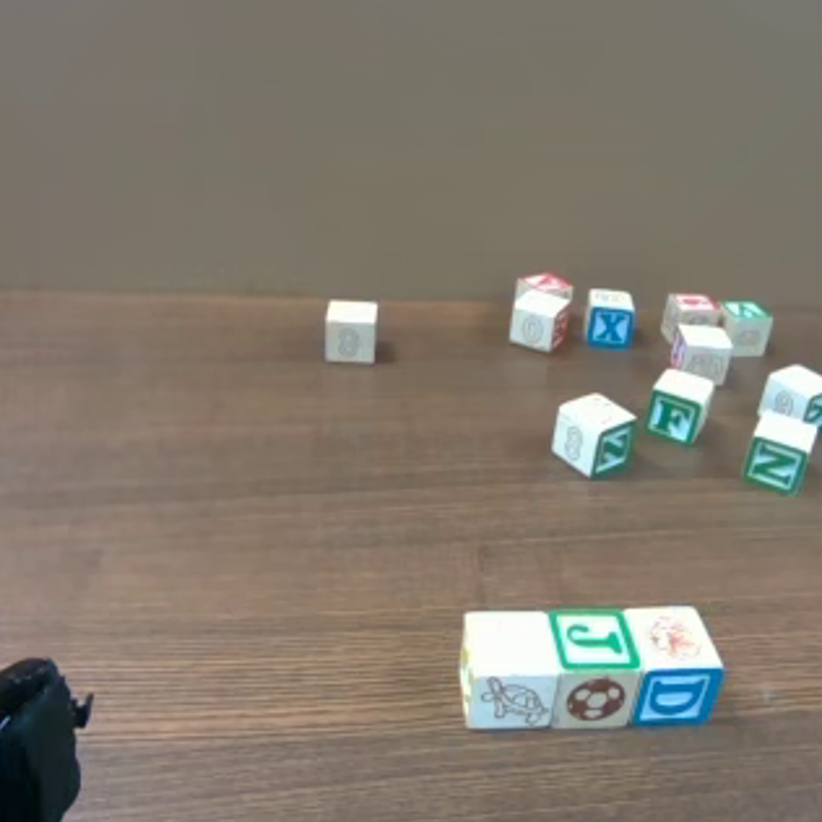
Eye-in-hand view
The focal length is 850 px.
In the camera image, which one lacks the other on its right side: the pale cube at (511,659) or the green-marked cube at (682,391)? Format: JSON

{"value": "the green-marked cube"}

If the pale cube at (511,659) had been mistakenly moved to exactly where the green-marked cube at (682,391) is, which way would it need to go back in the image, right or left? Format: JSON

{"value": "left"}

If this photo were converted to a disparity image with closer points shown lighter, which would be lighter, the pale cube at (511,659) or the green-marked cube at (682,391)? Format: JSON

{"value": "the pale cube"}

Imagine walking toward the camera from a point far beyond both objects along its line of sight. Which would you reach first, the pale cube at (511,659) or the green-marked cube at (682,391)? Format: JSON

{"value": "the green-marked cube"}

